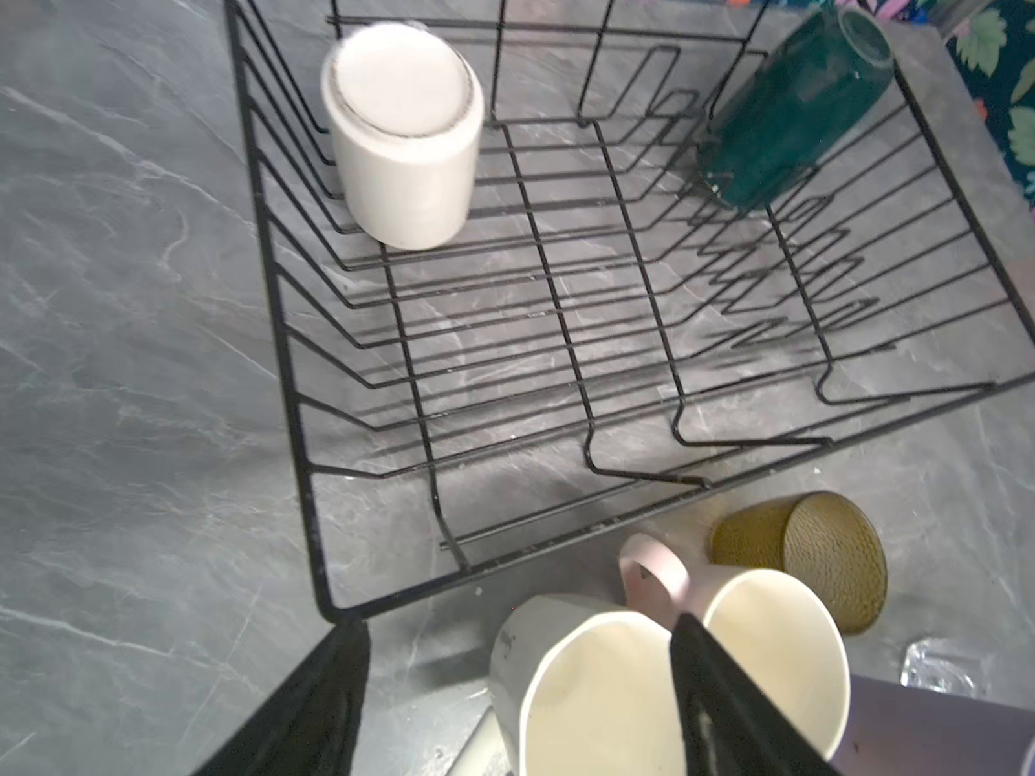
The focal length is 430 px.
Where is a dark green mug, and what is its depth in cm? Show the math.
Pixel: (825, 76)
Edge pixels: (757, 72), (832, 144)
Size in the image = sqrt((832 - 757)^2 + (144 - 72)^2) = 104 px
Actual size ≈ 7.3 cm
Depth = focal length * actual size / size in the image = 430 * 7.3 / 104 = 30.2 cm
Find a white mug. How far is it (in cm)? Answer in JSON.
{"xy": [769, 621], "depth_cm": 22.9}
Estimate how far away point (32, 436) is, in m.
0.234
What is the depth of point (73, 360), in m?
0.248
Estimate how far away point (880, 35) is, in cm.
28.2
